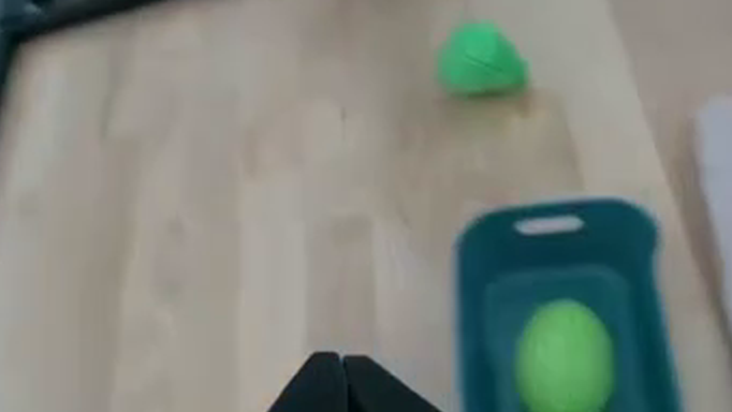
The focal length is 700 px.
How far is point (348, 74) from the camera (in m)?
0.551
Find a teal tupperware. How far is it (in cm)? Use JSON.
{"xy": [552, 252], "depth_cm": 40.6}
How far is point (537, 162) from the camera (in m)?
0.460
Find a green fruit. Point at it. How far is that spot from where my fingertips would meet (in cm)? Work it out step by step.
Where the fingertips would meet: at (349, 392), depth ≈ 11.0 cm
Green fruit: at (567, 342), depth ≈ 35.1 cm
Forward = object depth − fingertip depth = 35.1 − 11.0 = 24.1 cm
Right of the fingertips ≈ 13.3 cm
Down from the fingertips ≈ 1.7 cm
Total distance = √(forward² + right² + down²) = √(24.1² + 13.3² + 1.7²) = 27.6 cm
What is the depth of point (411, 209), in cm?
47.4
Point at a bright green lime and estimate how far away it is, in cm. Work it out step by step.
Position in the image: (481, 67)
Opposite edges: (438, 59), (522, 59)
Size in pixels = 522 − 438 = 84 px
True size ≈ 5.6 cm
Distance from the camera = focal length × true size ÷ size in pixels = 700 × 5.6 ÷ 84 = 46.7 cm
